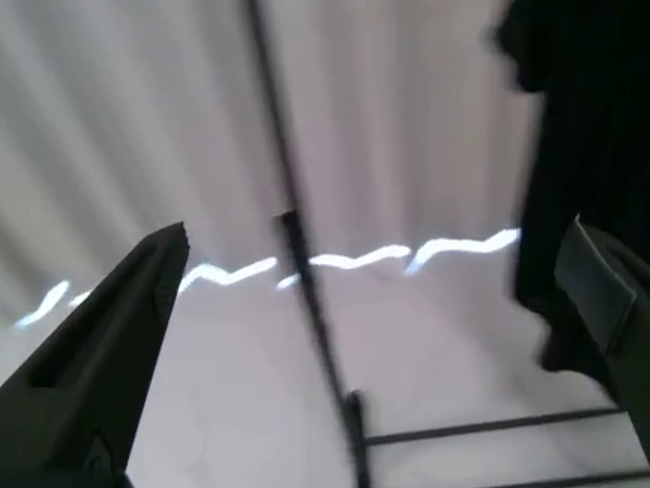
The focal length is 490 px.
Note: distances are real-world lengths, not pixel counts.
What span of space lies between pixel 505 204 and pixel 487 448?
2.275 ft

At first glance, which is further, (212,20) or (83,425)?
(212,20)

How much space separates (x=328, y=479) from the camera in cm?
106.3

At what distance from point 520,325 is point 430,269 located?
306 millimetres

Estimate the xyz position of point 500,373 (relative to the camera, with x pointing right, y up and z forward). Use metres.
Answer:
(0.431, -0.318, 1.185)

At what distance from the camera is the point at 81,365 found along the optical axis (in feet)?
0.488

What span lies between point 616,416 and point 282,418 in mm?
765

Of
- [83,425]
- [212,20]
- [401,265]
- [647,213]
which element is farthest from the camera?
[401,265]

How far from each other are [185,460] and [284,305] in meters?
0.489

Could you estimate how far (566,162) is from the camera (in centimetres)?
62.1

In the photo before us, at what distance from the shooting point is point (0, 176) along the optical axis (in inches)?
49.79

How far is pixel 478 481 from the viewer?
3.341 ft

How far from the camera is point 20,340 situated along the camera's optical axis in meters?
1.459

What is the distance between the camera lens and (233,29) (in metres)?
1.018

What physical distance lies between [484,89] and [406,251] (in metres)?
0.542

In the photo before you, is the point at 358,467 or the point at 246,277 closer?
the point at 358,467

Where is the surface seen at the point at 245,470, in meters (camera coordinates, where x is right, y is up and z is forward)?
(-0.182, -0.517, 1.100)

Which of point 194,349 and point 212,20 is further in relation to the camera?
point 194,349

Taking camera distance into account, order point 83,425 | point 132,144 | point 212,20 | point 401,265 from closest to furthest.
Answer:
point 83,425, point 212,20, point 132,144, point 401,265

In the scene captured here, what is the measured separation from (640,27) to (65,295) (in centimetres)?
162.0

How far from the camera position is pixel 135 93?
1136mm

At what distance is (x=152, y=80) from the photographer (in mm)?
1107

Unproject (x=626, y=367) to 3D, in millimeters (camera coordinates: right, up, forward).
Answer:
(107, -44, 169)
